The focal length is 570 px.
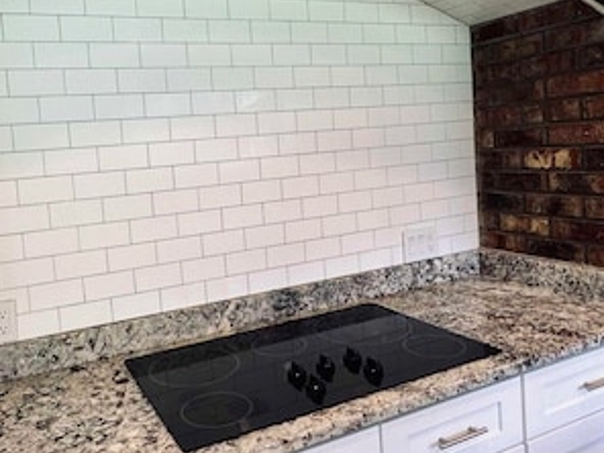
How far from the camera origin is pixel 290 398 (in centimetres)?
137

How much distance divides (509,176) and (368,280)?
69 cm

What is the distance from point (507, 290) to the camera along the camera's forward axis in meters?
2.21

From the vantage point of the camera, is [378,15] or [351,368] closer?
[351,368]

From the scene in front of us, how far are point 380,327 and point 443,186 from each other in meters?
0.75

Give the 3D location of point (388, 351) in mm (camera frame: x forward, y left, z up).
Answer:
(1638, -223, -336)

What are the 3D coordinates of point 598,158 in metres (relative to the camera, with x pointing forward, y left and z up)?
(2.00, -0.95, 0.24)

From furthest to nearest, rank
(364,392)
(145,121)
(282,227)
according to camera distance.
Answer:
(282,227) > (145,121) > (364,392)

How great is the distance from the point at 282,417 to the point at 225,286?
0.64m

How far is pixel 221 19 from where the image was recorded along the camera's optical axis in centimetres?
175

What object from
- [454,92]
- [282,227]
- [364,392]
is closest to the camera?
[364,392]

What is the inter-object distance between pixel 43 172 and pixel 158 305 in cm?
53

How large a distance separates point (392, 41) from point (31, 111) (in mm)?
1323

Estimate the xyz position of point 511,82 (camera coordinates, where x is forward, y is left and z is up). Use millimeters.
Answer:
(2209, -763, 548)

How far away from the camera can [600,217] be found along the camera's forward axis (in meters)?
2.03

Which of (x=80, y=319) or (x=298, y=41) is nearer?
(x=80, y=319)

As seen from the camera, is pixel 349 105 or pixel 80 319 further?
pixel 349 105

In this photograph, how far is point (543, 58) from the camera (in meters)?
2.08

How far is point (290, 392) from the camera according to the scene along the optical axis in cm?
140

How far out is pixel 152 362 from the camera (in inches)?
63.3

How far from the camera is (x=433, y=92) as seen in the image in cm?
227

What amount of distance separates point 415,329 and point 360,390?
0.46 metres

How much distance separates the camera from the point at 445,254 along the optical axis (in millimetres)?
2360
